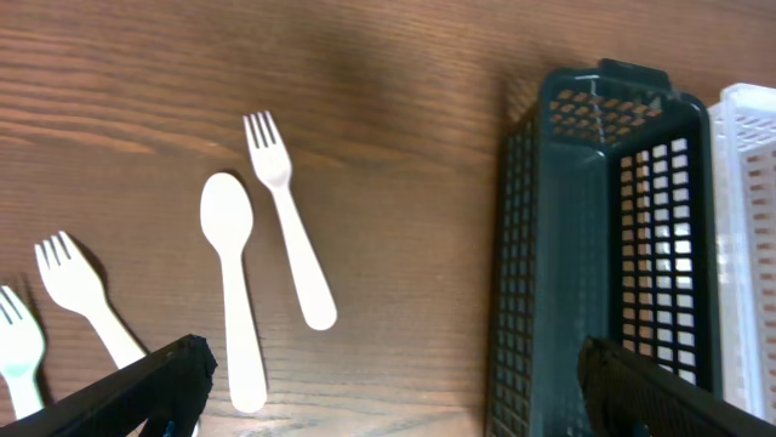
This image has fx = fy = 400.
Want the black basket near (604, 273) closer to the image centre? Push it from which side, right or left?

Right.

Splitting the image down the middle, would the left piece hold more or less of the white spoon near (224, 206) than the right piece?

More.

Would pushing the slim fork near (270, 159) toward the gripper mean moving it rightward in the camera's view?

Yes.

